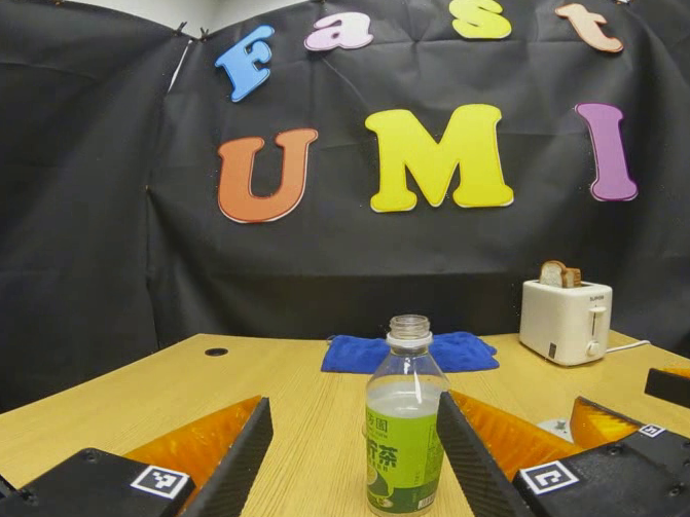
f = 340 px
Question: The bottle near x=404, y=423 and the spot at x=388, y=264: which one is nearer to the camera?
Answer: the bottle near x=404, y=423

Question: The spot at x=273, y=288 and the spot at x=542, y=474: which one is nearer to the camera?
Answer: the spot at x=542, y=474

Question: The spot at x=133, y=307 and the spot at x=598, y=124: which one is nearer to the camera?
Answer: the spot at x=598, y=124

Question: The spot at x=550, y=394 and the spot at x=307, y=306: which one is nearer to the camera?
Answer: the spot at x=550, y=394

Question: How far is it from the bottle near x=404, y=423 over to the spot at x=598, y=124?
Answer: 0.859 metres

